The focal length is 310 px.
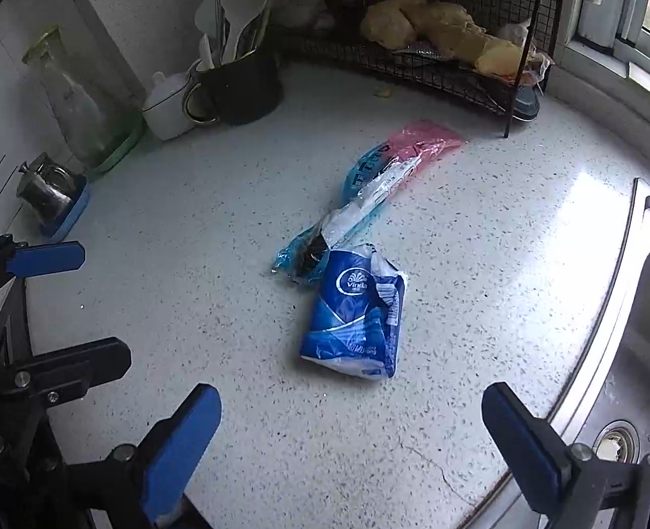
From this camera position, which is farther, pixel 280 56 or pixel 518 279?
pixel 280 56

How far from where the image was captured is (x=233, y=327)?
0.689ft

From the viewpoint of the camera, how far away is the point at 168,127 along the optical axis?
327 millimetres

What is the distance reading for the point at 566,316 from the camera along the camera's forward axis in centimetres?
15.9

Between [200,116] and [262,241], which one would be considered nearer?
[262,241]

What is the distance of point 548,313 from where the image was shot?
164 mm

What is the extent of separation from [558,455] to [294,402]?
6.14 inches

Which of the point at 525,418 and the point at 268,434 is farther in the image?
the point at 268,434

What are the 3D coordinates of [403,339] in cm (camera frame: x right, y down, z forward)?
(4.9, 4.7, 18.1)

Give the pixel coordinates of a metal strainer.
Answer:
[44,187]

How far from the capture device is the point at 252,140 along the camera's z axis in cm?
31.1

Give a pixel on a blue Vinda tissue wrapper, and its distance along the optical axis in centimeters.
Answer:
[356,321], 17.2 centimeters

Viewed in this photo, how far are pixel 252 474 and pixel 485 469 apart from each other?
14.9 cm

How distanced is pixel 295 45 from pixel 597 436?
673mm

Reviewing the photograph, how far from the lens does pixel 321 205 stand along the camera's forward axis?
245 mm

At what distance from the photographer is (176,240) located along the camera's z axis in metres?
0.263

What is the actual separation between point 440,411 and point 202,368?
0.543 feet

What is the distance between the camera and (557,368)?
14.6 cm

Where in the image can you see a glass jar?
[76, 101]

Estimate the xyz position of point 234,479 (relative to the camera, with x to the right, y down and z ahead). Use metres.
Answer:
(-0.066, 0.143, 0.162)
